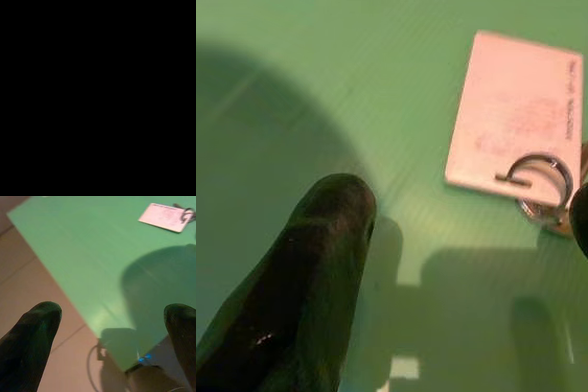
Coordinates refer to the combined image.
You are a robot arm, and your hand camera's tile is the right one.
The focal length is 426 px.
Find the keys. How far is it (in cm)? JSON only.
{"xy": [562, 185], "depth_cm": 15.1}
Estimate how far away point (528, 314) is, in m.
0.13
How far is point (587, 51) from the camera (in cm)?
19.2
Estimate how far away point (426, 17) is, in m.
0.19
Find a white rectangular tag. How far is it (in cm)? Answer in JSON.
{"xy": [520, 123], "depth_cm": 16.5}
